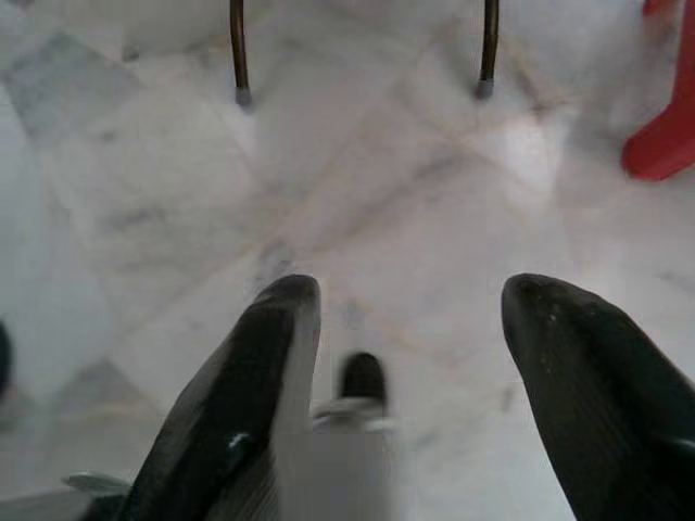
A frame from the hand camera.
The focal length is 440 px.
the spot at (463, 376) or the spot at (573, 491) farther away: the spot at (463, 376)
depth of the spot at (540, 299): 8.2 centimetres
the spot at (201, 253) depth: 72.1 centimetres
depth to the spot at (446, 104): 70.9 centimetres
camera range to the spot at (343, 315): 66.4 centimetres
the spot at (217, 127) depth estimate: 78.0 centimetres
